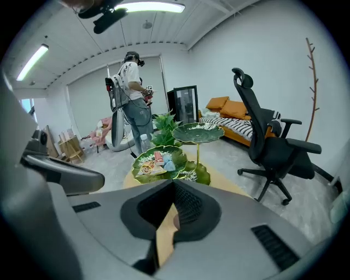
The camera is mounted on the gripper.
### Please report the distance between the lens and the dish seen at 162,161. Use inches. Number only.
10

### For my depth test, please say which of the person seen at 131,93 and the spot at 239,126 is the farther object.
spot at 239,126

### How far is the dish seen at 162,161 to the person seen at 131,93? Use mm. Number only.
983

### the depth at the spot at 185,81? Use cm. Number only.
249

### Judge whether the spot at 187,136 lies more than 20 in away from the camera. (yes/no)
no

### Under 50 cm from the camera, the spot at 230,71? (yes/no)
no

